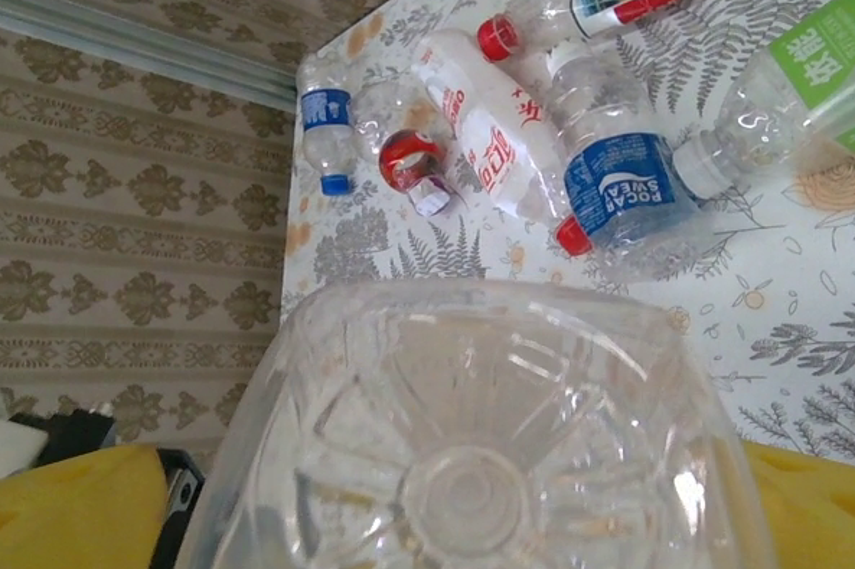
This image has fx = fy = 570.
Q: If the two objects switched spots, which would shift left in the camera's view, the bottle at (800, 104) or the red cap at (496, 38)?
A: The bottle.
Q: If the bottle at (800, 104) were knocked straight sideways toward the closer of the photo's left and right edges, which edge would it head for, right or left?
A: Right.
